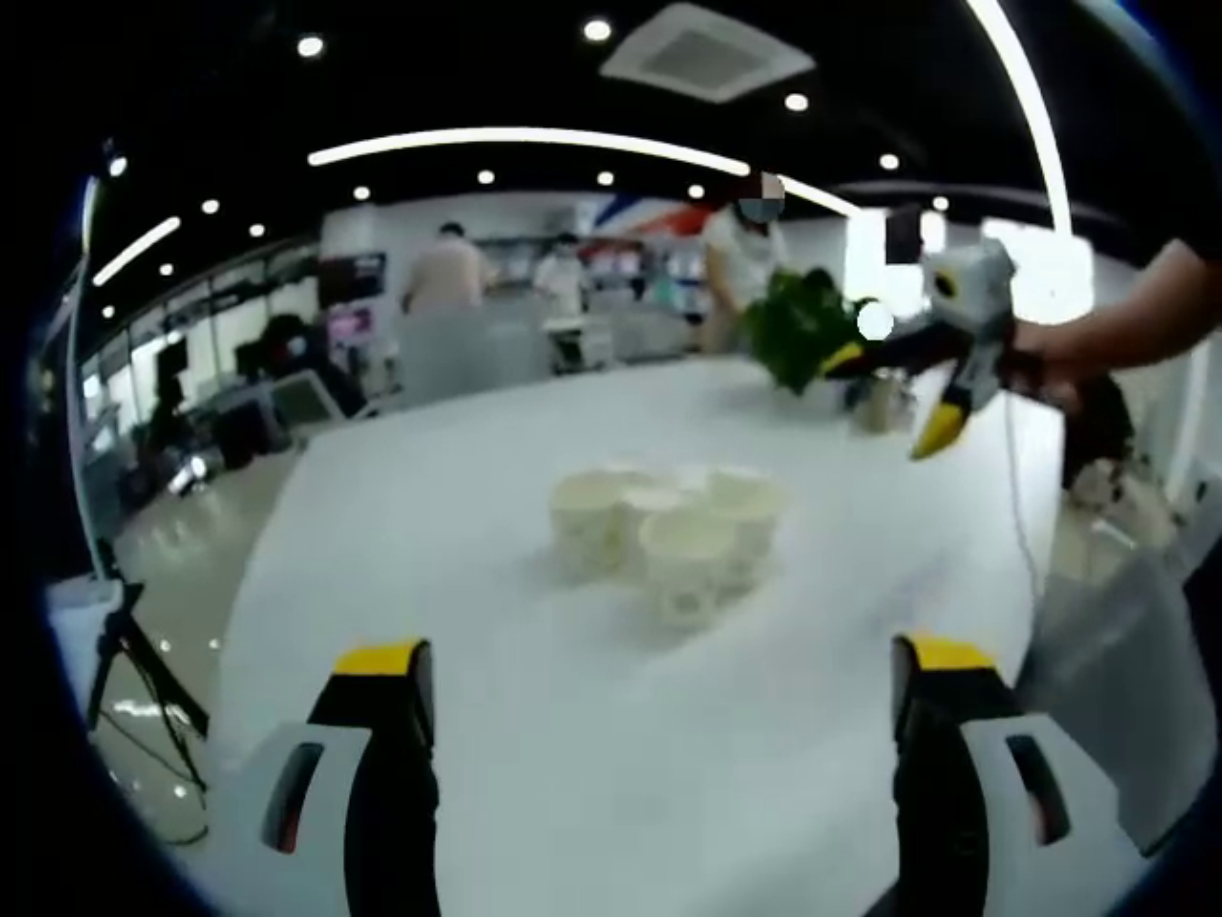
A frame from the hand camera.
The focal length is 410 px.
To be horizontally centred in the photo, the plant would need to move left.
the on-screen vertical direction for getting the white paper cup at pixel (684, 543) to the plant is up
the plant is the destination; in depth from the camera, the white paper cup goes farther
